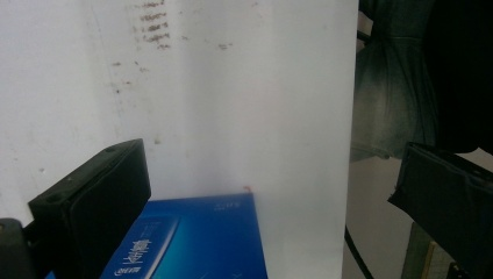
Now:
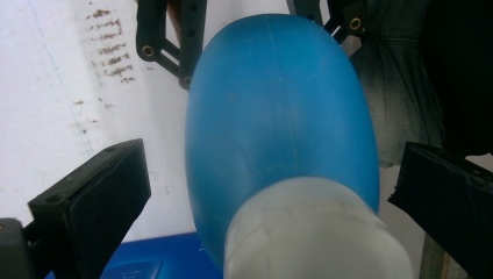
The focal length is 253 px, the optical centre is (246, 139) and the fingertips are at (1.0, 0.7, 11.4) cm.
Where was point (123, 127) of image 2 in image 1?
[154, 90]
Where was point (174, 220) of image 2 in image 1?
[192, 183]
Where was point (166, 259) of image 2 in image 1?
[186, 215]
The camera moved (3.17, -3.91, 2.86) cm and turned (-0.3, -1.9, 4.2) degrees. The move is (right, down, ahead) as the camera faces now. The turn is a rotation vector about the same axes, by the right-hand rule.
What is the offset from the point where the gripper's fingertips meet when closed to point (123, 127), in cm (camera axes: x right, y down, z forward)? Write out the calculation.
In image 1: (154, 90)
Lens distortion: small
Corrected for the turn = (154, 90) rotated by (0.3, 1.9, -4.2) degrees = (160, 96)
Parallax in x = 160 - 123 = 37 px
Pixels from centre = 160 - 246 = -86 px
Depth = (focal length * move right - pixels from centre * move ahead) / parallax = (253 * 3.17 - (-86) * 2.86) / 37 = (802.01 - (-245.96)) / 37 = 1047.97 / 37 = 28.3 cm
Right of the camera = (x - centre x) * depth / focal length = (123 - 246) * 28.3 / 253 = -13.8 cm
Down from the camera = (y - centre y) * depth / focal length = (127 - 139) * 28.3 / 253 = -1.3 cm
Offset = (right, down, depth) - fingertips = (-13.8, -1.3, 28.3) - (1.0, 0.7, 11.4) = (-14.8, -2.0, 16.9) cm
Would the fingertips close on that exact spot? no
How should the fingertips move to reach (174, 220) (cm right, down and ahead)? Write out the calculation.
In image 1: (192, 183)
Lens distortion: small
Corrected for the turn = (192, 183) rotated by (0.3, 1.9, -4.2) degrees = (204, 185)
Parallax in y = 185 - 220 = -35 px
Pixels from centre = 185 - 139 = 46 px
Depth = (focal length * move down - pixels from centre * move ahead) / parallax = (253 * (-3.91) - 46 * 2.86) / (-35) = (-989.23 - 131.56) / (-35) = -1120.79 / (-35) = 32.0 cm
Right of the camera = (x - centre x) * depth / focal length = (174 - 246) * 32.0 / 253 = -9.1 cm
Down from the camera = (y - centre y) * depth / focal length = (220 - 139) * 32.0 / 253 = 10.2 cm
Offset = (right, down, depth) - fingertips = (-9.1, 10.2, 32.0) - (1.0, 0.7, 11.4) = (-10.1, 9.5, 20.6) cm
Would the fingertips close on that exact spot? no
